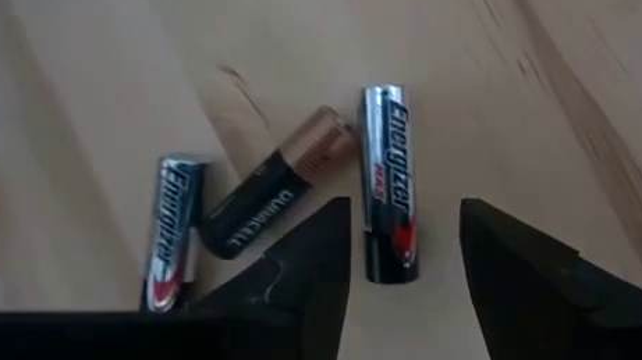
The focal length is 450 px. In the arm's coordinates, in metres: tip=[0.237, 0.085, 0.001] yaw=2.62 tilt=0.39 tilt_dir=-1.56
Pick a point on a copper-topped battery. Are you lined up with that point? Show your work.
Copper-topped battery: at (269, 191)
Going straight down, the gripper lands at: (408, 211)
Gap right in the picture: about -0.036 m
Gap up in the picture: about 0.004 m
Picture right, in the arm's axes = (cos(yaw), sin(yaw)) = (cos(2.62), sin(2.62)) = (-0.867, 0.498)
Picture up, in the arm's axes = (-sin(yaw), cos(yaw)) = (-0.498, -0.867)
Move = gap right * picture right + gap up * picture up = -0.036 * (-0.867, 0.498) + 0.004 * (-0.498, -0.867) = (0.029, -0.021) m
Target = tip + move = (0.237, 0.085) + (0.029, -0.021) = (0.266, 0.064) m
Distance to move = sqrt(0.029^2 + (-0.021)^2) = 0.036 m
Lined up (within 0.02 m)? 0.036 >= 0.02, so no
